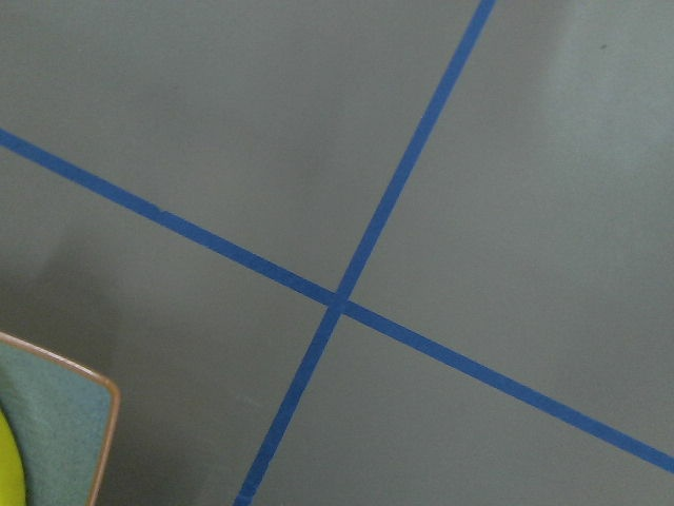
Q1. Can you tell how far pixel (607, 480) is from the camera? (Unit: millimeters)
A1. Approx. 330 millimeters.

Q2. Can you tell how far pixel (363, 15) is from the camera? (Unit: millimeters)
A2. Approx. 344 millimeters.

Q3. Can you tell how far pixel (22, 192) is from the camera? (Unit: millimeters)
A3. Approx. 324 millimeters.

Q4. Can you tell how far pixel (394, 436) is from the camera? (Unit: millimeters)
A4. Approx. 325 millimeters.

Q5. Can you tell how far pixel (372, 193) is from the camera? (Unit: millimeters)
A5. Approx. 336 millimeters.

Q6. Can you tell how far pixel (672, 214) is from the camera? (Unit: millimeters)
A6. Approx. 345 millimeters.

